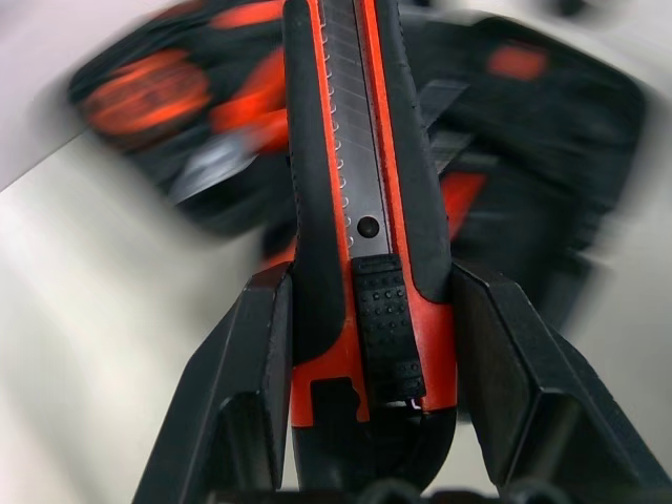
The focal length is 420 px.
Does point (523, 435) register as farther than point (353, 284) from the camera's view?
No

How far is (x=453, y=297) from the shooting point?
0.308 ft

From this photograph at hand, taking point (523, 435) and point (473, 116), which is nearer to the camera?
point (523, 435)

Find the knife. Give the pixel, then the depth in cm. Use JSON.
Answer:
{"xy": [362, 209], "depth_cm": 9.9}

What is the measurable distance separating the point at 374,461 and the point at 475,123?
0.200 m

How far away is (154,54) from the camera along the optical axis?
235 millimetres

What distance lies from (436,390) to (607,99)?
24.5cm

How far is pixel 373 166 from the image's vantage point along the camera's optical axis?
0.103m

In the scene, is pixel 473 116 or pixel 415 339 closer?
pixel 415 339

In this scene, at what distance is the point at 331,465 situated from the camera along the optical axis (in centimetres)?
8.7

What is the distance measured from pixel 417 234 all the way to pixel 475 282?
0.061ft

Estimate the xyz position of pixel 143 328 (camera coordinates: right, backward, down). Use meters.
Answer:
(-0.088, -0.189, 0.033)

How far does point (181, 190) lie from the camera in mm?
200

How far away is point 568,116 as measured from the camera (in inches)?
9.46

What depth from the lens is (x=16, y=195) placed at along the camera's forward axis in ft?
0.698

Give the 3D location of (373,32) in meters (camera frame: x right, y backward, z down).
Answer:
(0.010, -0.114, -0.062)

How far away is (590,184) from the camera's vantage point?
220mm
